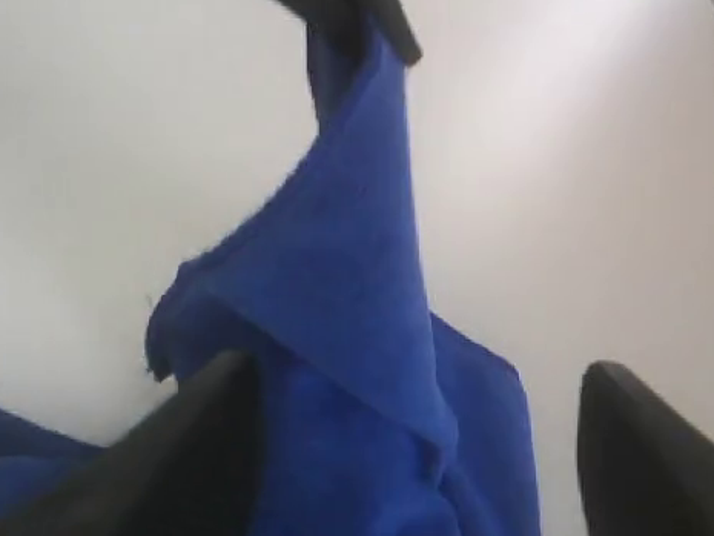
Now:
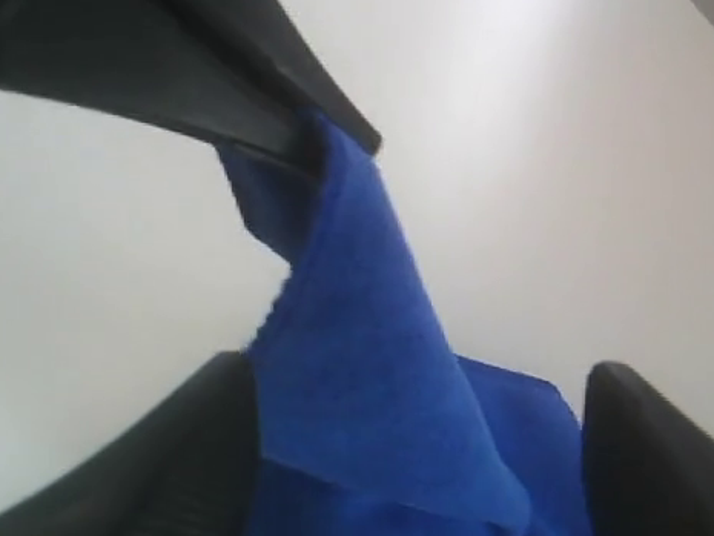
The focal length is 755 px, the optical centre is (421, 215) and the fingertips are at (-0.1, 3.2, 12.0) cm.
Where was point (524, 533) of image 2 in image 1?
[446, 467]
